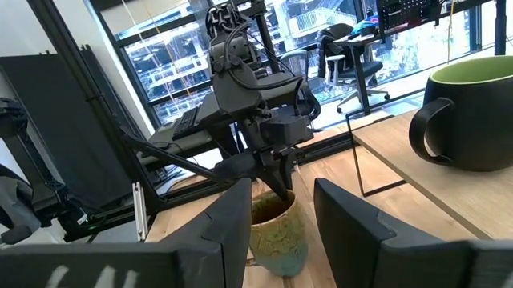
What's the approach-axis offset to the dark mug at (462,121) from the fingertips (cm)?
About 15.1 centimeters.

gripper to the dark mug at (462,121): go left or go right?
Right.

